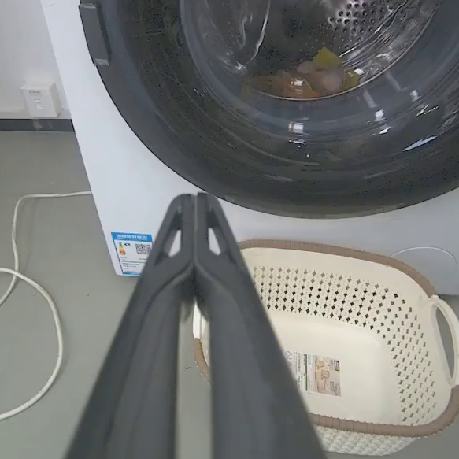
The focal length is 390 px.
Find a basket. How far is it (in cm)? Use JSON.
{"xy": [354, 305], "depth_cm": 60.2}
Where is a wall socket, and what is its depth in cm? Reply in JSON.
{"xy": [39, 94], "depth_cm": 110.7}
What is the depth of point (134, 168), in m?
0.543
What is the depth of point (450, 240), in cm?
55.2
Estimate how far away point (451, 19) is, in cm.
39.4
